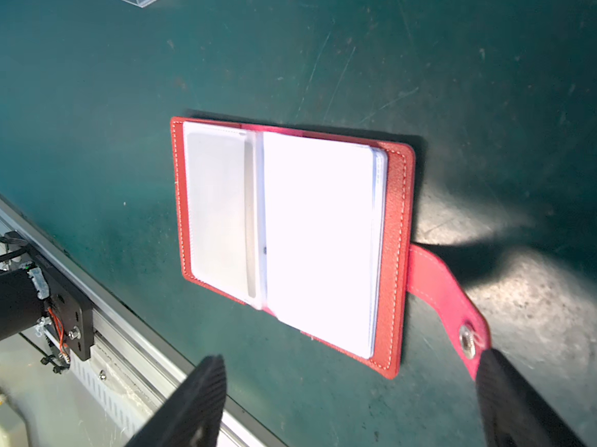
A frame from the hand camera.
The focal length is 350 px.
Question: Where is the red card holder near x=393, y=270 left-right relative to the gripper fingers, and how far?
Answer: Right by 1.0 in

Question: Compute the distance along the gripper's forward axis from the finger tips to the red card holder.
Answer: 2.4 in

